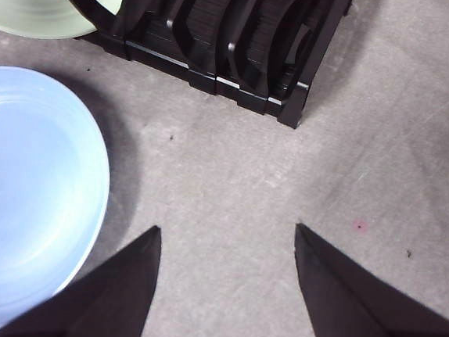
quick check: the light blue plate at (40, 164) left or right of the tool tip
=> Going by the photo, left.
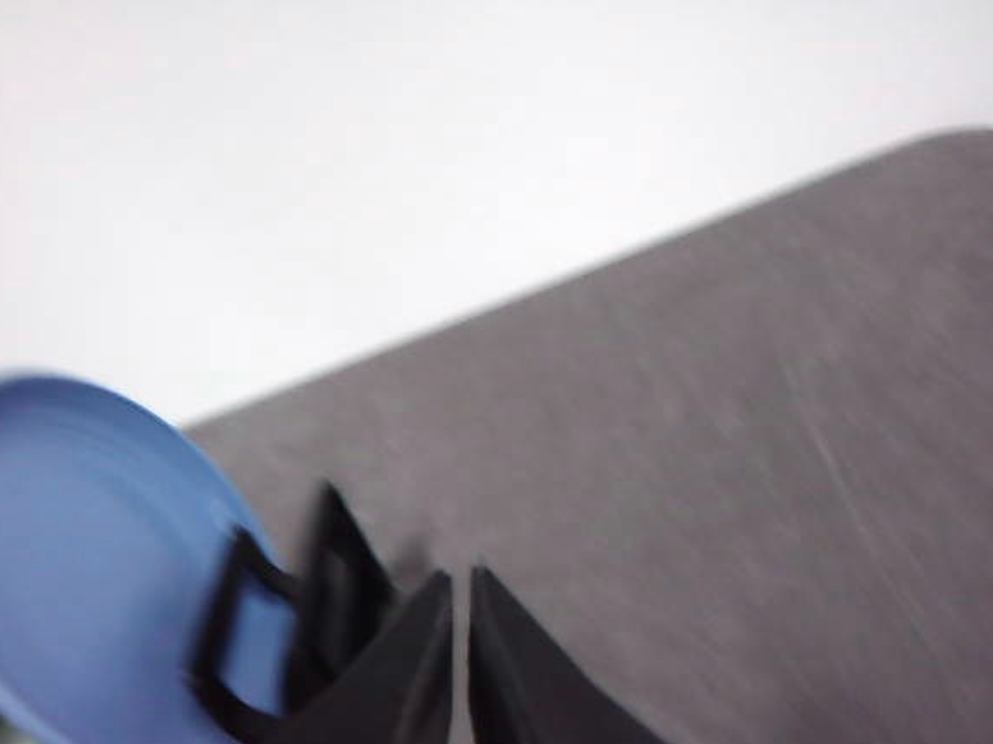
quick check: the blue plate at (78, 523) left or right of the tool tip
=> Going by the photo, left.
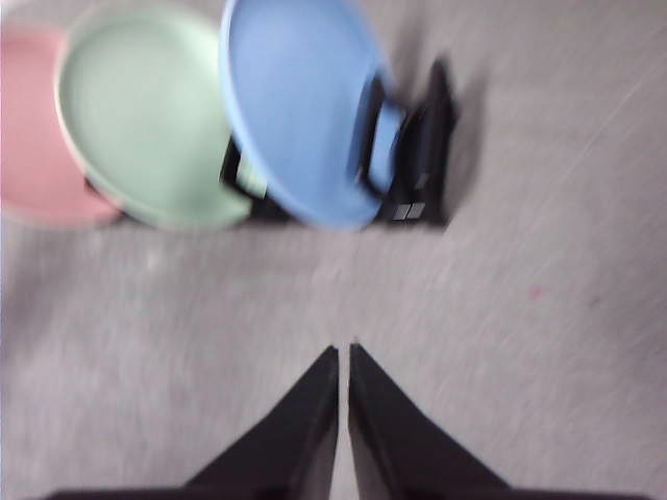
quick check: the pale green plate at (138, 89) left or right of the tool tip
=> Going by the photo, left.
